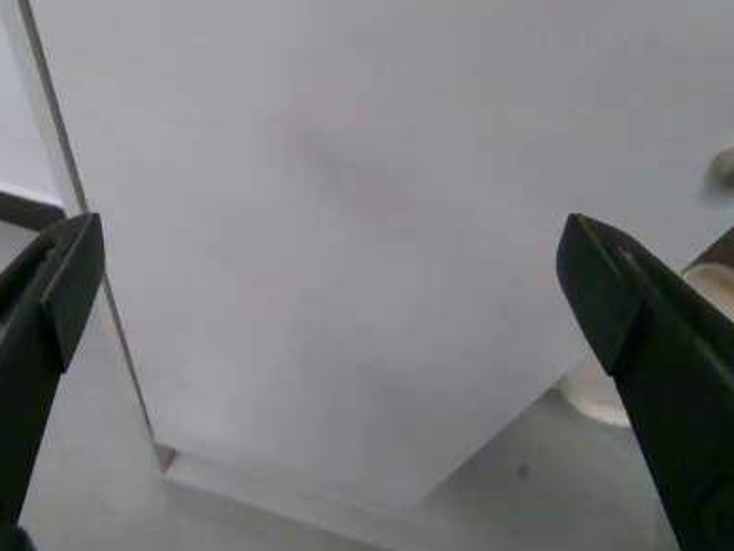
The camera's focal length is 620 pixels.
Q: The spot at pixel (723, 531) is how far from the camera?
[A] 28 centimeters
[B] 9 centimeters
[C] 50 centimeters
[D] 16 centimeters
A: [B]
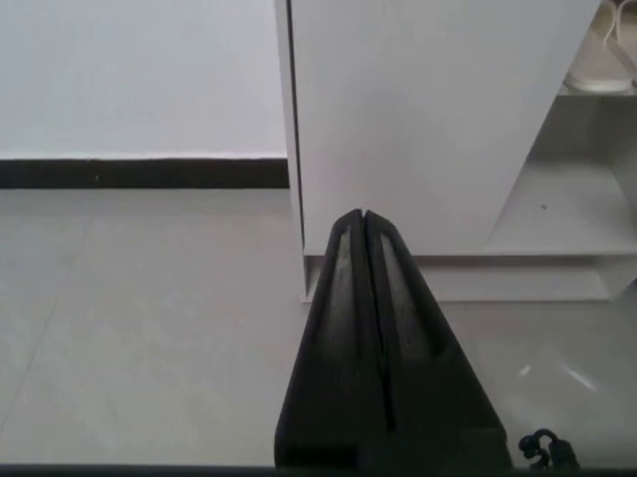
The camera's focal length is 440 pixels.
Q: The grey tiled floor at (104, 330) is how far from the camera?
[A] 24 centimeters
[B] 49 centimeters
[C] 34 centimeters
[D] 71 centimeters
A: [D]
